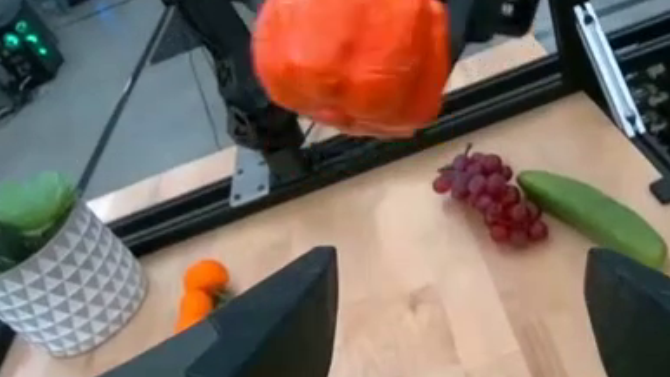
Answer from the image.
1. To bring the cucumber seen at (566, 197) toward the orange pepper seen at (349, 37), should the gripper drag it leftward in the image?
yes
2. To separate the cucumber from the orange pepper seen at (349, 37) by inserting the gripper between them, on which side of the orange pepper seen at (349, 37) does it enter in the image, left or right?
right
